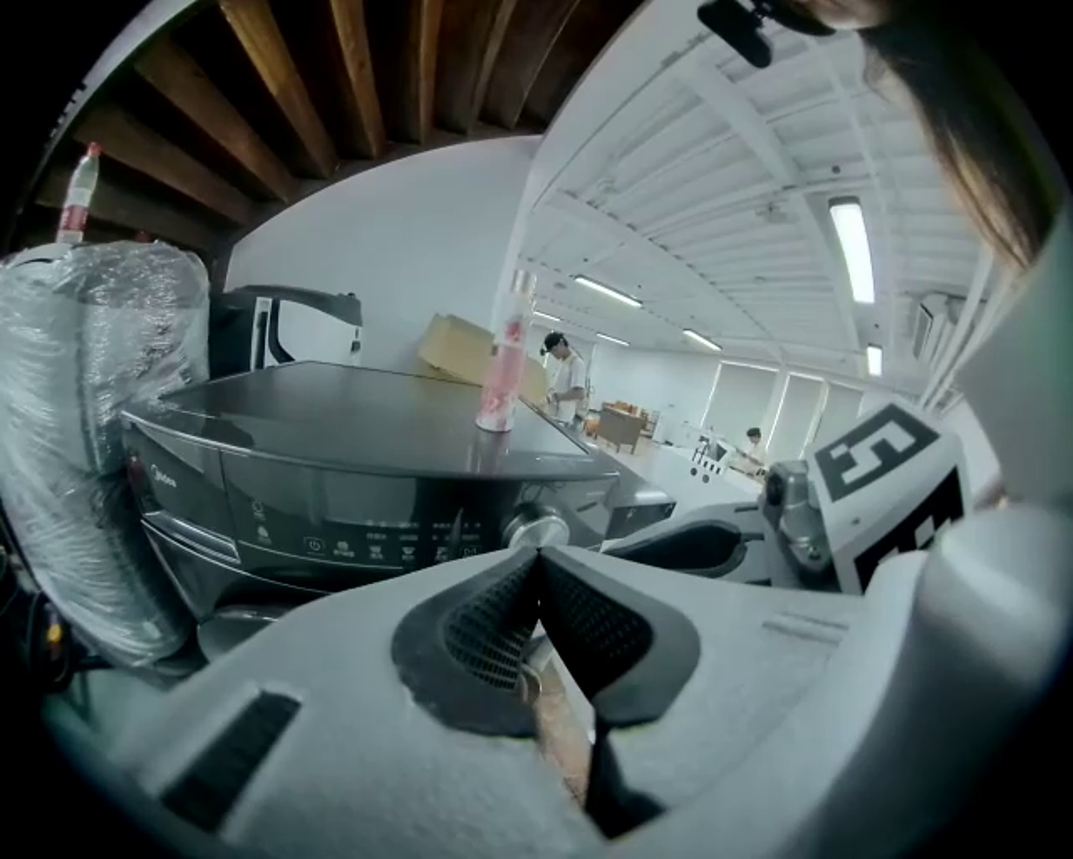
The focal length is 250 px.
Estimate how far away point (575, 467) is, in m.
0.263
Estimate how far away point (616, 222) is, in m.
2.169
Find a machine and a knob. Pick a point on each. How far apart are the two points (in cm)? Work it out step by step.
Machine: pixel (347, 460), depth ≈ 16.5 cm
Knob: pixel (533, 525), depth ≈ 21.6 cm
Difference across the image ≈ 15.3 cm
Depth difference = 21.6 − 16.5 = 5.1 cm
Distance = √(difference across the image² + depth difference²) = √(15.3² + 5.1²) = 16.1 cm
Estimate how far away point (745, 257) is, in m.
1.865
